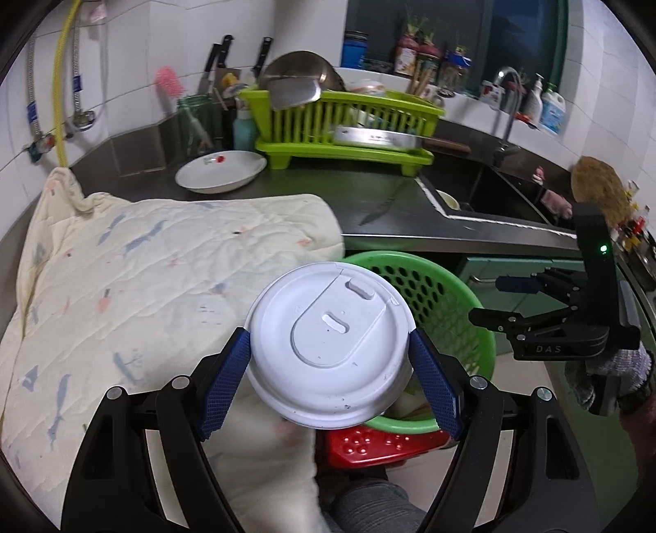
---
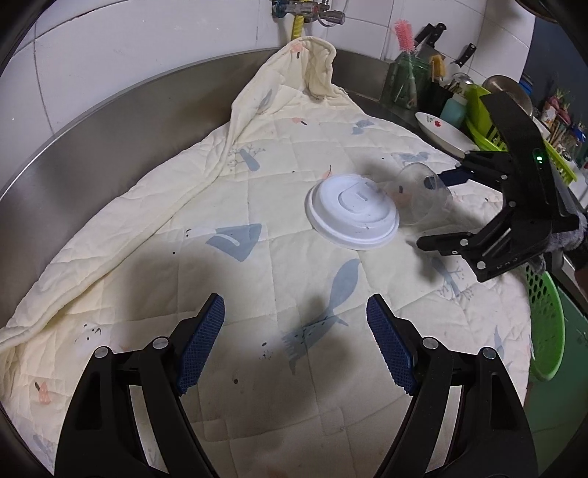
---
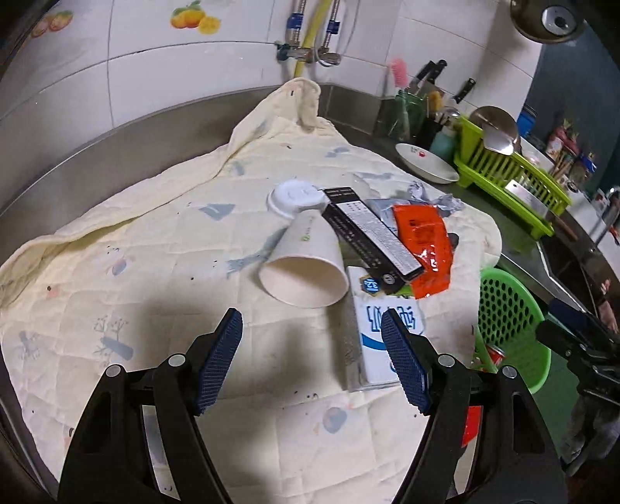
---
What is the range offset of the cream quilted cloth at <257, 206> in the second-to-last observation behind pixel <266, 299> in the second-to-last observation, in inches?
approx. 2.1 inches

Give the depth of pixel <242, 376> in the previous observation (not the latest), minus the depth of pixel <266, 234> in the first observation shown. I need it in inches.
-8.0 inches

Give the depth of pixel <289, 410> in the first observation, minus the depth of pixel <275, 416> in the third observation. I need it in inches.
-2.1 inches

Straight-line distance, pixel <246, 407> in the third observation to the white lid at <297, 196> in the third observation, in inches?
approx. 10.1 inches

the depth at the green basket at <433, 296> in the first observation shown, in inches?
approx. 15.7 inches

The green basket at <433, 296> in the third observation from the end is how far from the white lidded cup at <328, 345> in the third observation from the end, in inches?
approx. 13.3 inches

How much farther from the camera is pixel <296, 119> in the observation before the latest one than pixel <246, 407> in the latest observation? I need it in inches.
7.1 inches

